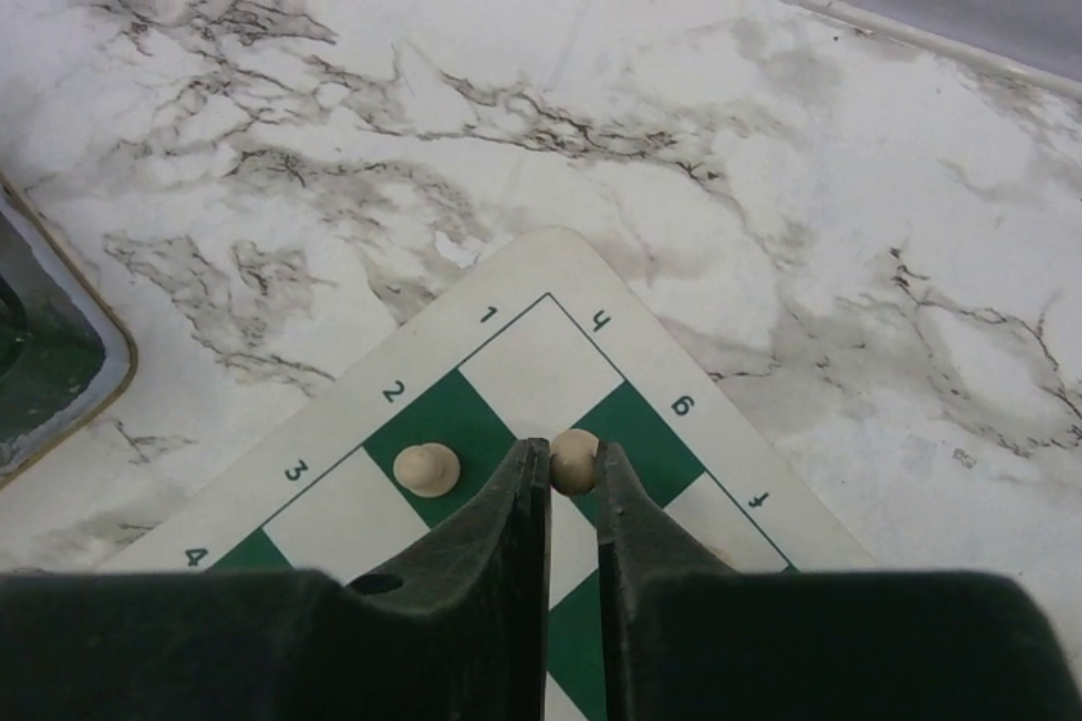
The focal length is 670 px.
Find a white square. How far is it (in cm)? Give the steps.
Pixel: (542, 375)
Opposite edges: (496, 412), (585, 337)
Span in the image = √((585 - 496)² + (412 - 337)²) = 116 px
Actual span ≈ 3.6 cm
Depth = focal length × actual span / span in the image = 670 × 3.6 / 116 = 20.8 cm
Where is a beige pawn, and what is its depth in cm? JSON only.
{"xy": [424, 467], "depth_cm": 17.5}
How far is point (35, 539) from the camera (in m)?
0.194
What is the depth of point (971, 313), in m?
0.218
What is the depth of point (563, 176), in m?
0.222
